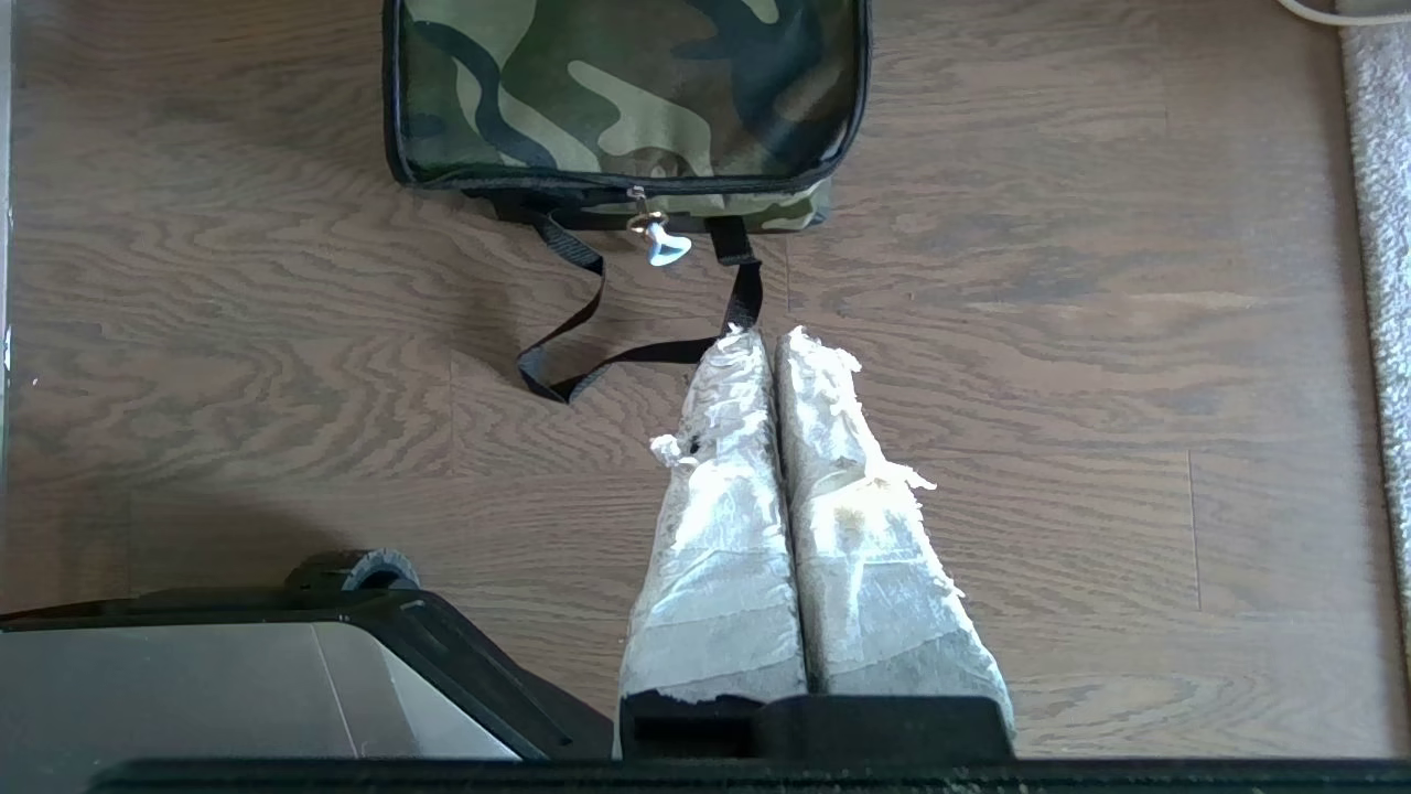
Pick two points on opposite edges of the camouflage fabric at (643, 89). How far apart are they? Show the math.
True size ≈ 29.6 cm
Edges: (401, 89), (859, 89)
Size in the image = 859 − 401 = 458 px
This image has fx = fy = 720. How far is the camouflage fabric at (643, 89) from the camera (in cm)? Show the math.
Distance = focal length × true size ÷ size in the image = 720 × 29.6 ÷ 458 = 46.5 cm
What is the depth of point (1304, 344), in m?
0.570
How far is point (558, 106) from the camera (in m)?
0.459
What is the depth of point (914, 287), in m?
0.597
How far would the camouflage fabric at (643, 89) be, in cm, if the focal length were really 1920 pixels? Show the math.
Distance = focal length × true size ÷ size in the image = 1920 × 29.6 ÷ 458 = 124.1 cm
